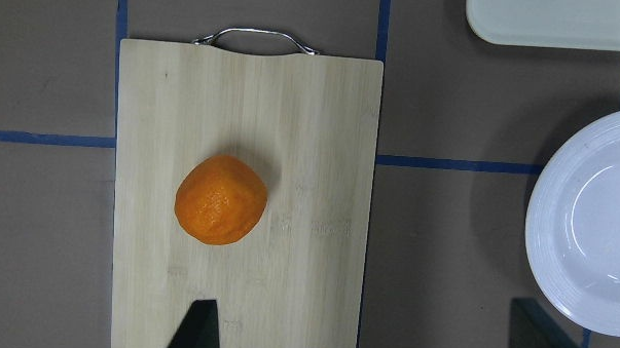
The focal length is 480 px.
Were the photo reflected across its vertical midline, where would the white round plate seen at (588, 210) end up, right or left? left
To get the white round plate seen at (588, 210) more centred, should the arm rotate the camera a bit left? no
